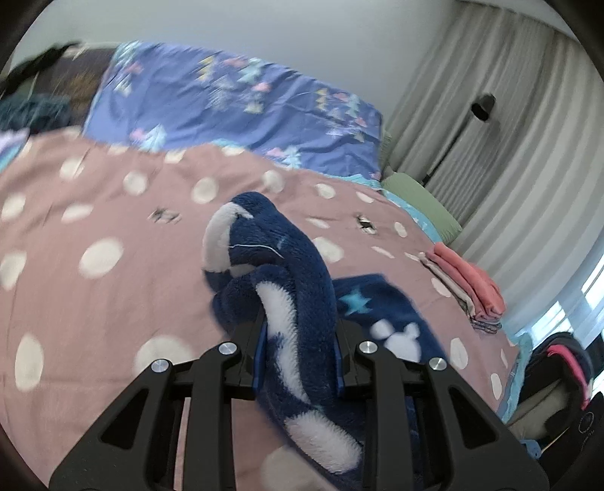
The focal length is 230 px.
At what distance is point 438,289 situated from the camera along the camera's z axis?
501 mm

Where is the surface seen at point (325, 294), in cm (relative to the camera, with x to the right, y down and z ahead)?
(1.1, 2.1, 9.6)

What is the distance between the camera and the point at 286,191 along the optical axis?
0.686 m

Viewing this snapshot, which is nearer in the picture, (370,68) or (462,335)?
(462,335)

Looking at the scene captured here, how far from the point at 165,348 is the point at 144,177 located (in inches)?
19.80

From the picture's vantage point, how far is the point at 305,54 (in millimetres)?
937

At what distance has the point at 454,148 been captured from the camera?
3.543 ft

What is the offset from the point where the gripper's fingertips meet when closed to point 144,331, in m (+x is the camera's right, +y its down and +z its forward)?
(-0.177, 0.065, 0.080)

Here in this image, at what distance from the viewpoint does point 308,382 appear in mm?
79

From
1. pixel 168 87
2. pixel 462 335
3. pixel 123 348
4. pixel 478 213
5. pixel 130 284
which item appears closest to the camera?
pixel 123 348

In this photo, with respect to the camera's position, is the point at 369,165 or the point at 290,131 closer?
the point at 290,131

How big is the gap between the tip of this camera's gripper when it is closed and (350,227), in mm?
599

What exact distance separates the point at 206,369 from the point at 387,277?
45.8cm

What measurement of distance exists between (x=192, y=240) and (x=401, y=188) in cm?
119.6

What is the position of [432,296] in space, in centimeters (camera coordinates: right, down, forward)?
(31.0, 12.1, 47.1)

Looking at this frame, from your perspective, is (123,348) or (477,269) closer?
(123,348)

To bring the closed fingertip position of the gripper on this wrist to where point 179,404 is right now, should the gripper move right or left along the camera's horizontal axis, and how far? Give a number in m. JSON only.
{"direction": "left", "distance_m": 0.042}

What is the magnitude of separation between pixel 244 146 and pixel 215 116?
0.186m

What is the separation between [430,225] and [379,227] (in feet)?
1.306

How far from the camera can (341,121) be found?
1.098 m

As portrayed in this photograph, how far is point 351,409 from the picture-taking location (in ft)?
0.234

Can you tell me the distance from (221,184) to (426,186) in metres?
1.241

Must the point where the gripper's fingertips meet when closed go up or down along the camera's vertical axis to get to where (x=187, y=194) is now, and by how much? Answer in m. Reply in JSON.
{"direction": "up", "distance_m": 0.167}

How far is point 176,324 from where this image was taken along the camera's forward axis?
9.31 inches

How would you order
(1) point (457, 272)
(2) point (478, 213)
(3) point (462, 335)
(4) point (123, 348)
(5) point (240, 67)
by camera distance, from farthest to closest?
(2) point (478, 213) > (5) point (240, 67) > (1) point (457, 272) > (3) point (462, 335) > (4) point (123, 348)

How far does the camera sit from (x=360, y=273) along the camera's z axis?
43.8 cm

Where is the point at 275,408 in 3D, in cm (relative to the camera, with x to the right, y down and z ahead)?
(-1.0, 6.8, 8.0)
